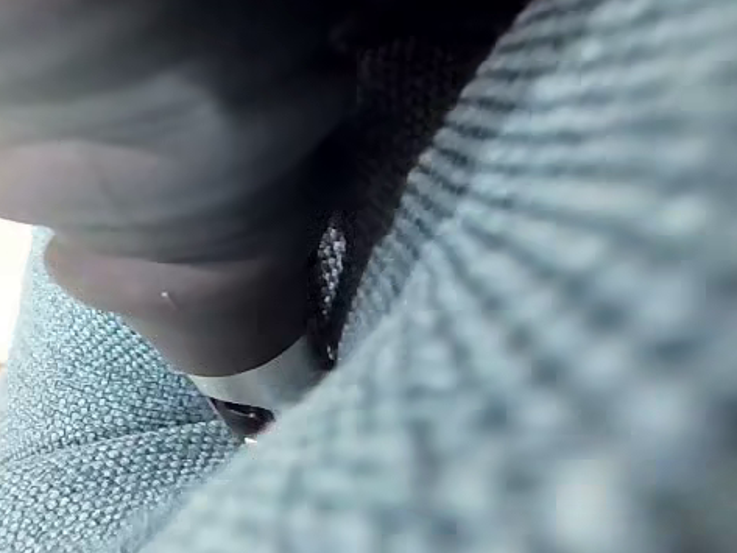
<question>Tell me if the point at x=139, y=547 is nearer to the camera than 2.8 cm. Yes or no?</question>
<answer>no</answer>
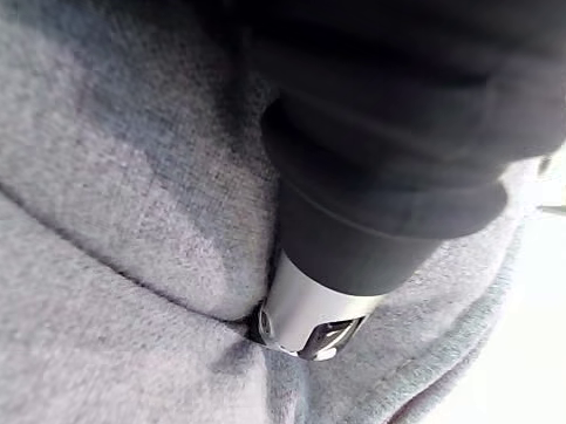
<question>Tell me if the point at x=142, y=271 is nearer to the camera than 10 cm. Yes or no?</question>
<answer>yes</answer>
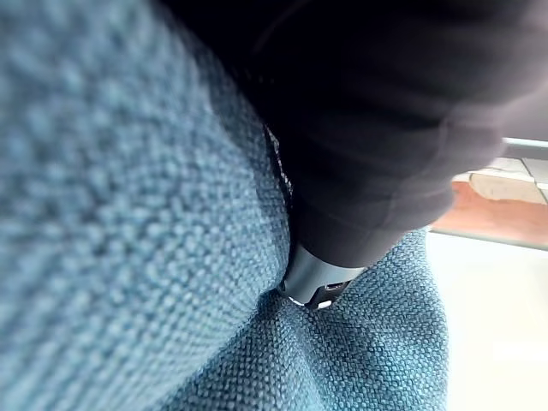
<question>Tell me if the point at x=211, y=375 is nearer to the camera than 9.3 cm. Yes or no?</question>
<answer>yes</answer>
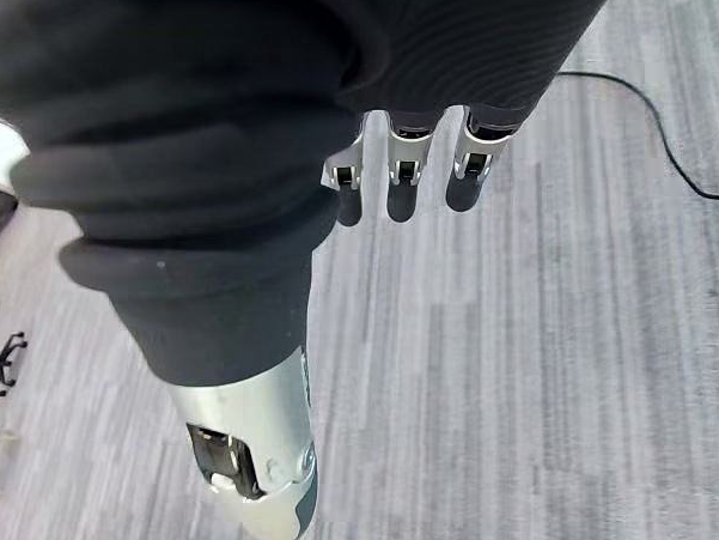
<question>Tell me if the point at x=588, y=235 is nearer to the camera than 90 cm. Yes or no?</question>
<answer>yes</answer>
